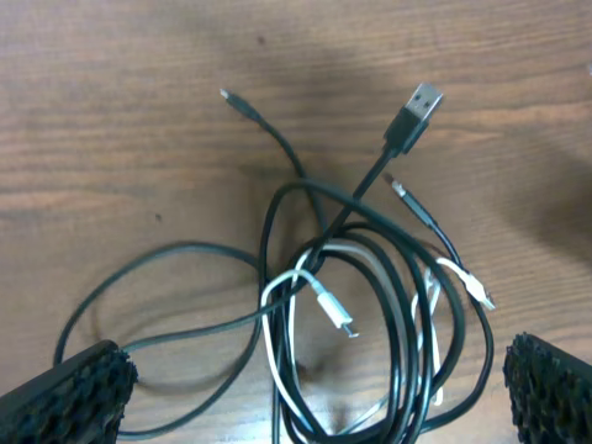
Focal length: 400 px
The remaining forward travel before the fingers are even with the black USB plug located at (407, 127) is 237 mm.
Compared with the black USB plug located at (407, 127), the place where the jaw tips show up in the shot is lower.
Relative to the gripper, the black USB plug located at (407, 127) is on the right.
